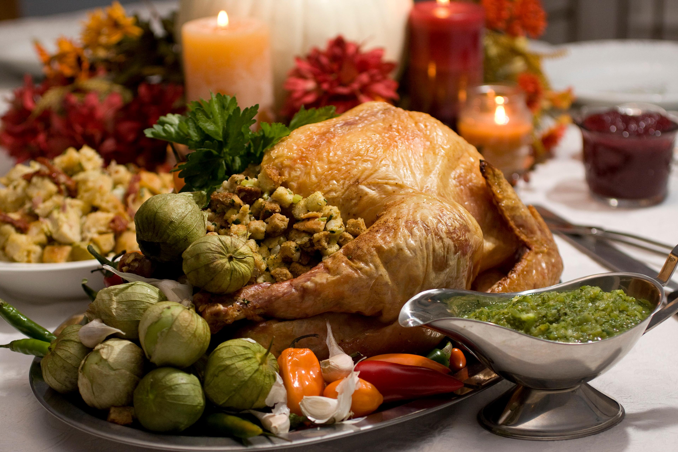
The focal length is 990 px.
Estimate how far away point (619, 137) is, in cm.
96.6
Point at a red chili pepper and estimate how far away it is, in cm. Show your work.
Location: (405, 380)
Endpoints: (355, 369), (461, 387)
Span in pixels = √((461 - 355)² + (387 - 369)²) = 108 px
Actual span ≈ 6.9 cm
Depth = focal length · actual span / span in pixels = 990 · 6.9 / 108 = 63.2 cm
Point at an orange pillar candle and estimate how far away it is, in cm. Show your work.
Location: (228, 61)
Endpoints: (185, 23), (272, 100)
Span in pixels = √((272 - 185)² + (100 - 23)²) = 116 px
Actual span ≈ 11.7 cm
Depth = focal length · actual span / span in pixels = 990 · 11.7 / 116 = 99.9 cm
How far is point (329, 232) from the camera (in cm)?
68.8
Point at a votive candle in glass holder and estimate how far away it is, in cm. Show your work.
Location: (498, 127)
Endpoints: (481, 86), (519, 176)
Span in pixels = √((519 - 481)² + (176 - 86)²) = 98 px
Actual span ≈ 10.3 cm
Depth = focal length · actual span / span in pixels = 990 · 10.3 / 98 = 104.1 cm
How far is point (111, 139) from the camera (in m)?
1.022
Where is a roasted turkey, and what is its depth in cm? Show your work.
Location: (399, 240)
Endpoints: (201, 313), (508, 183)
Span in pixels = √((508 - 201)² + (313 - 183)²) = 333 px
Actual span ≈ 24.1 cm
Depth = focal length · actual span / span in pixels = 990 · 24.1 / 333 = 71.6 cm
